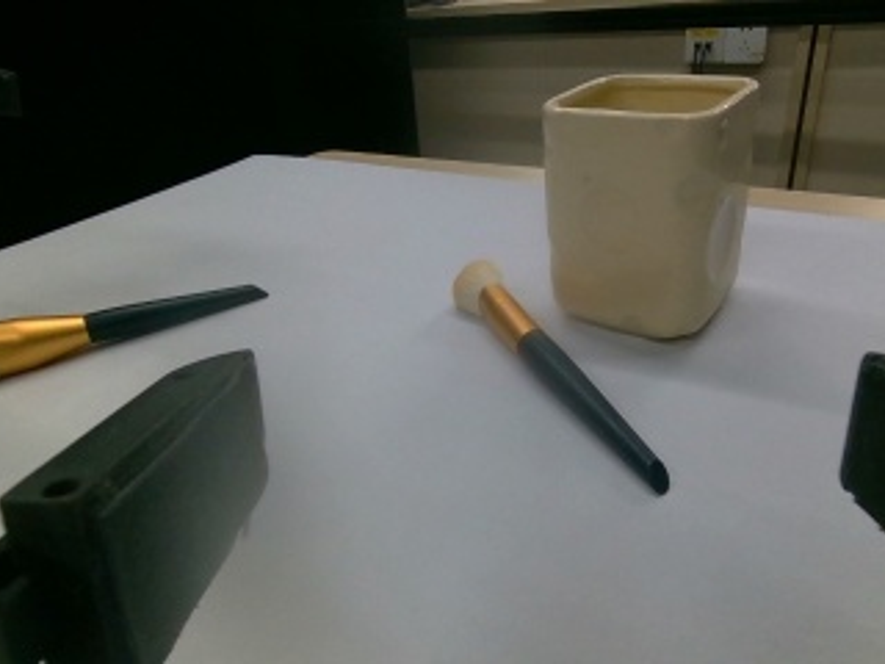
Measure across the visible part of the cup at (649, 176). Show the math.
True span ≈ 13.3 cm
Opposite edges: (649, 76), (649, 336)
Apparent span = 336 - 76 = 260 px
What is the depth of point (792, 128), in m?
1.349
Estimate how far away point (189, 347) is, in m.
0.333
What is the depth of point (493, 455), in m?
0.238
